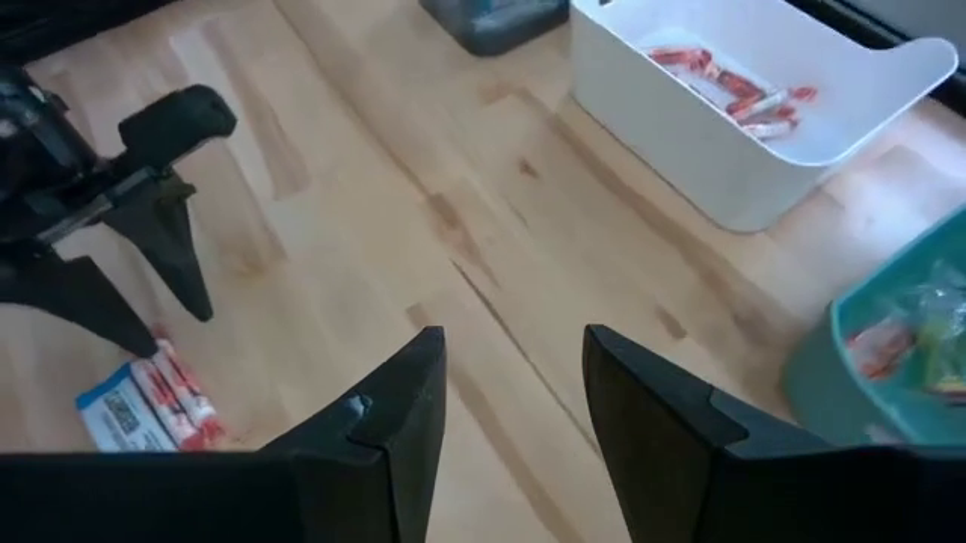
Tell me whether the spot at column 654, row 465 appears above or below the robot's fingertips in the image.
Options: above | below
below
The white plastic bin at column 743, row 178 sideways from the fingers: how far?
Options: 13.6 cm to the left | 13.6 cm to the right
13.6 cm to the right
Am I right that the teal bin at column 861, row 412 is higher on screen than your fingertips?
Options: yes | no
no
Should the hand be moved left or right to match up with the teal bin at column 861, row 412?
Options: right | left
right
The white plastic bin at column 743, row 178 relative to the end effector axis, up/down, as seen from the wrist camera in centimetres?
0.7 cm up
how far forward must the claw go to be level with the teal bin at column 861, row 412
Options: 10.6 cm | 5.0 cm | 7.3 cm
7.3 cm
